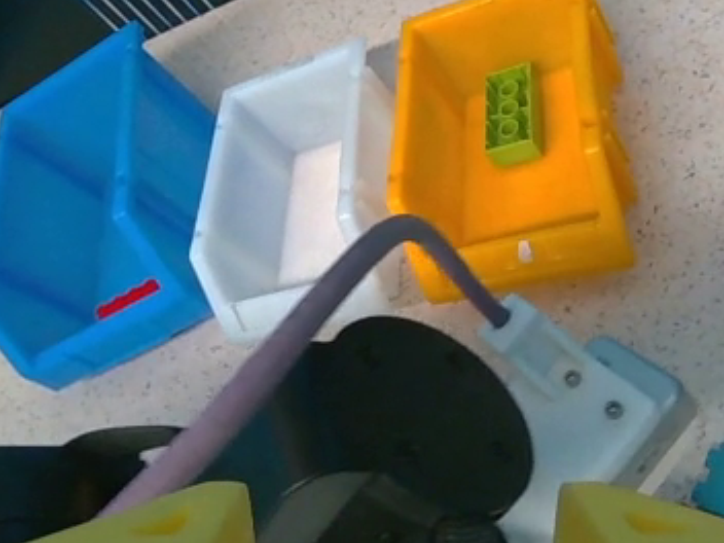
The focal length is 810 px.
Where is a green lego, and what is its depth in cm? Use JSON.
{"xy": [511, 112], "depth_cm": 52.0}
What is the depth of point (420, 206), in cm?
46.2
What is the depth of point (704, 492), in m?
0.350
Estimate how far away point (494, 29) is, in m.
0.506
